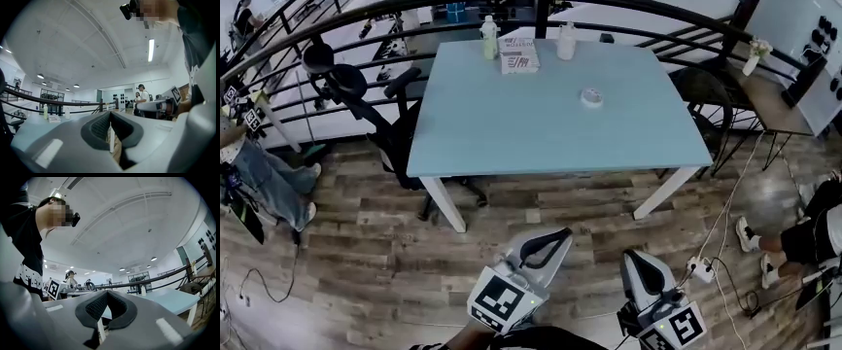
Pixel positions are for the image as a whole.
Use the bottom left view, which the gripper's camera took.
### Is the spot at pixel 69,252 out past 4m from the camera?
Nope

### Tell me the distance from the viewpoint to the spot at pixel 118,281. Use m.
6.41

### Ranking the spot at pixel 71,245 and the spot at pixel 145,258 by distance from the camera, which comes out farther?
spot at pixel 145,258

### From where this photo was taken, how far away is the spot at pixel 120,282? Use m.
6.32

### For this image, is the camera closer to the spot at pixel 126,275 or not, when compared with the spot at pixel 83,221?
Nope

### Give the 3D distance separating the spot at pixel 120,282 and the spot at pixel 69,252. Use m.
6.22

